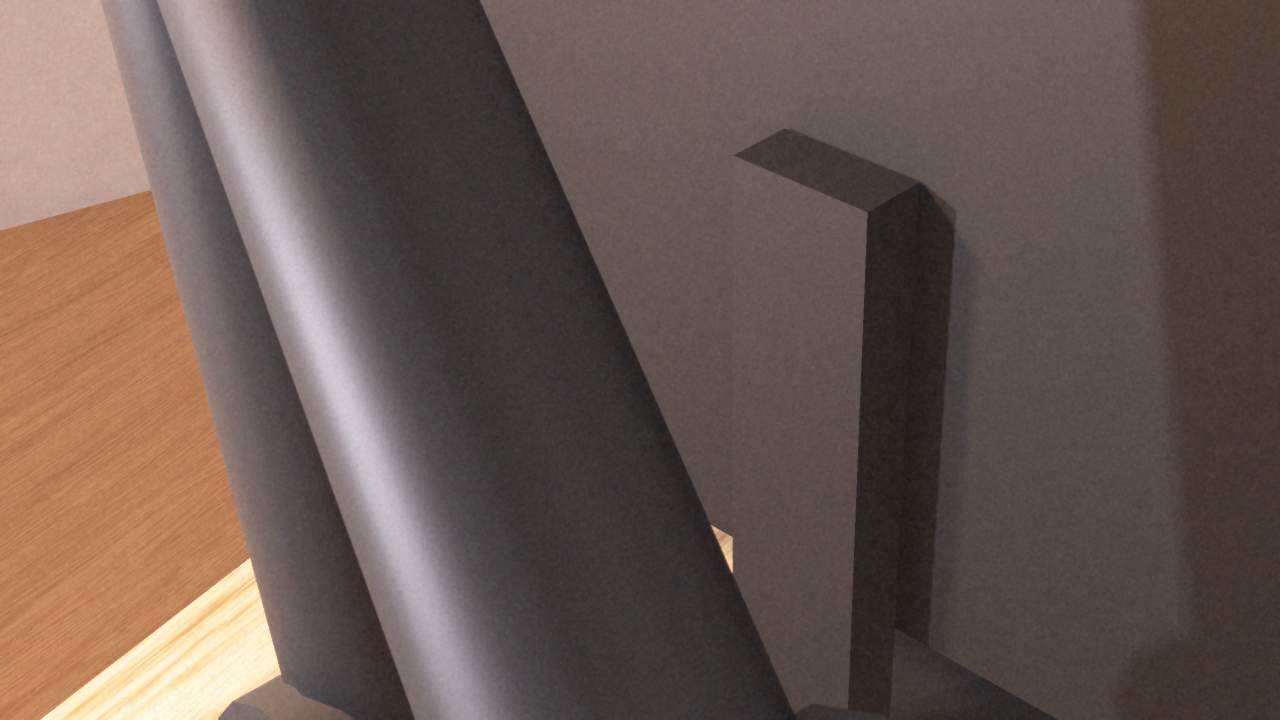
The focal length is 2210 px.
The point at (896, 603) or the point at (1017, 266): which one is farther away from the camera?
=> point at (896, 603)
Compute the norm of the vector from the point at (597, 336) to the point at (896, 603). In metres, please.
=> 0.464
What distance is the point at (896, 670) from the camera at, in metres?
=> 0.900
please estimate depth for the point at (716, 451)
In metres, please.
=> 0.817
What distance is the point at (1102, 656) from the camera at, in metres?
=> 0.717
